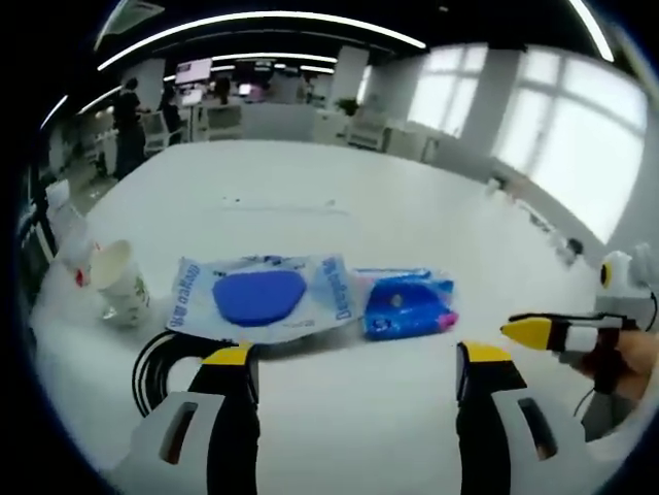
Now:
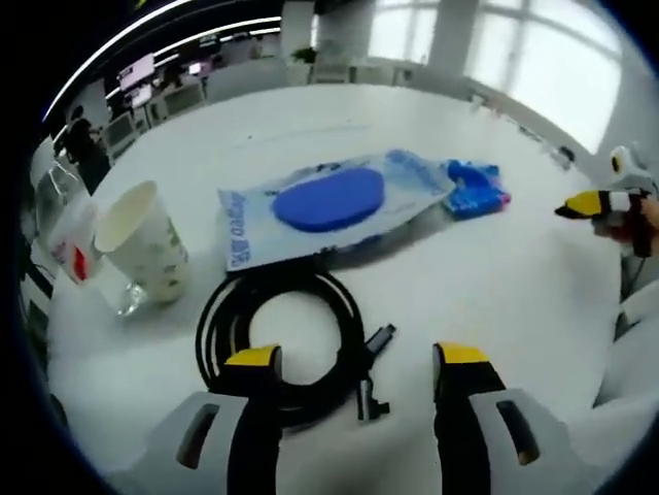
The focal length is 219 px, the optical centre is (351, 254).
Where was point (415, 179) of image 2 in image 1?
[331, 297]
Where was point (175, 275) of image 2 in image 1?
[136, 314]
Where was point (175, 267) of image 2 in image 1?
[137, 309]
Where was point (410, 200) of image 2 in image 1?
[312, 318]
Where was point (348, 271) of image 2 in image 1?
hidden
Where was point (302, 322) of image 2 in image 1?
hidden
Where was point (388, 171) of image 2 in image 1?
[314, 281]
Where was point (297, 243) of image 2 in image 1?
[214, 327]
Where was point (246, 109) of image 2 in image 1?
[257, 161]
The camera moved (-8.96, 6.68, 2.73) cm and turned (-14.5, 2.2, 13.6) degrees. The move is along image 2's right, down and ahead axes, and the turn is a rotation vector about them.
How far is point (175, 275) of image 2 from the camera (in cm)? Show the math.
In image 1: (136, 314)
Lens distortion: too large to triangulate
Depth ~ 12.7 cm
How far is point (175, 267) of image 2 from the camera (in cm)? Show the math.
In image 1: (137, 309)
Lens distortion: too large to triangulate
Depth ~ 12.5 cm
